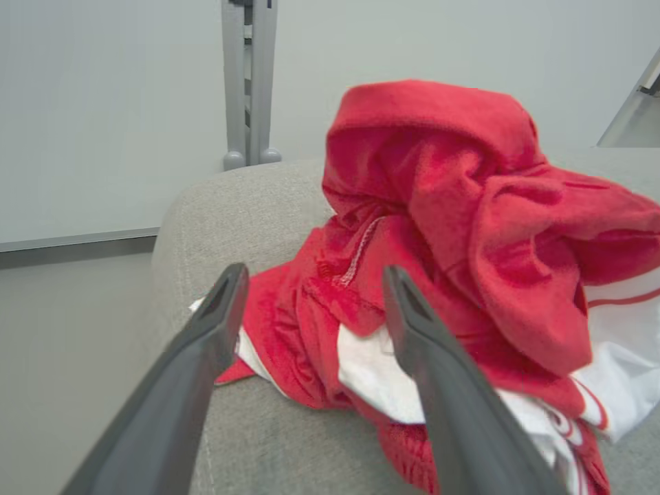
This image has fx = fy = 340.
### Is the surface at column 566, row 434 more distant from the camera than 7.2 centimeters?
yes

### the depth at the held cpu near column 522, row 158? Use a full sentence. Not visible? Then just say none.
none

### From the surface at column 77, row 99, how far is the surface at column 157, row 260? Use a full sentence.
The segment joining the surface at column 77, row 99 and the surface at column 157, row 260 has a length of 39.1 centimeters.

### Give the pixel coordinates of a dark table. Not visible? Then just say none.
none

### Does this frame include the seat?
yes

